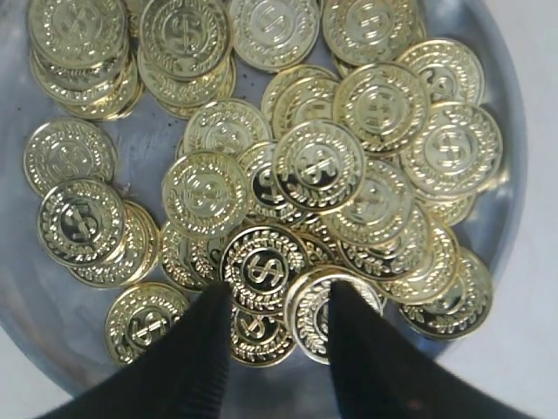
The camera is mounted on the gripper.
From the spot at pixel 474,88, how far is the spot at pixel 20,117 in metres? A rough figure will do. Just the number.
0.16
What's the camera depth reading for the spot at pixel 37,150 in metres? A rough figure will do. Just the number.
0.16
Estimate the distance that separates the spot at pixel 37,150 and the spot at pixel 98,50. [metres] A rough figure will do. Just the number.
0.04
